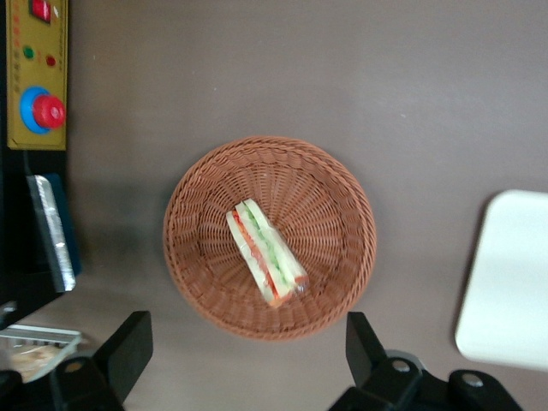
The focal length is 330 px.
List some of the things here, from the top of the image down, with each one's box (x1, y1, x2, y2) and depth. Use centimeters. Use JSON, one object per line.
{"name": "yellow control box", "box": [6, 0, 68, 150], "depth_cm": 40.2}
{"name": "brown wicker basket", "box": [164, 136, 376, 340], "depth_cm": 47.8}
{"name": "wrapped sandwich", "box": [226, 199, 308, 307], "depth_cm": 40.2}
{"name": "clear plastic food container", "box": [0, 325, 81, 383], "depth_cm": 54.1}

